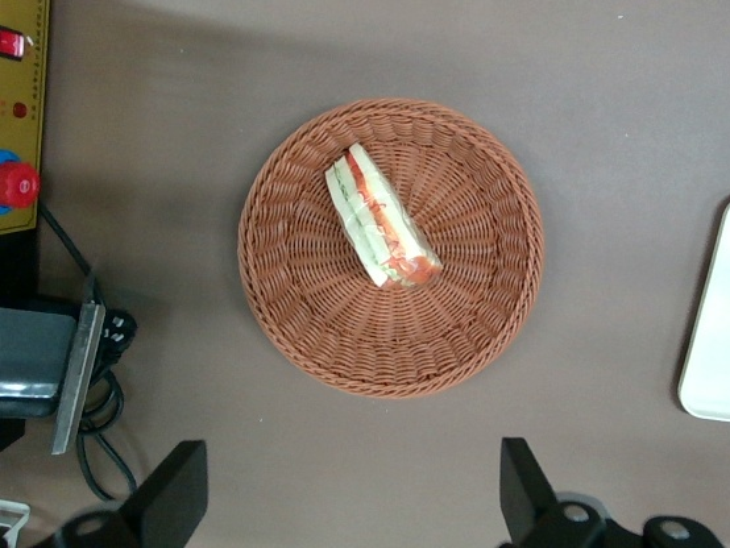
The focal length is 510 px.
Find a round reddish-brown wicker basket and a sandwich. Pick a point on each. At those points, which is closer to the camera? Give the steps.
Round reddish-brown wicker basket: at (488, 312), depth: about 52.8 cm
Sandwich: at (380, 233), depth: about 45.7 cm
Comparison: 45.7 < 52.8
Closer: sandwich
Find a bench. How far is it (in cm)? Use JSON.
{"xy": [633, 34], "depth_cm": 53.2}
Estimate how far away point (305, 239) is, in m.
0.521
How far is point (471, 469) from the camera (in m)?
0.585
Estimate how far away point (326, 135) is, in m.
0.492
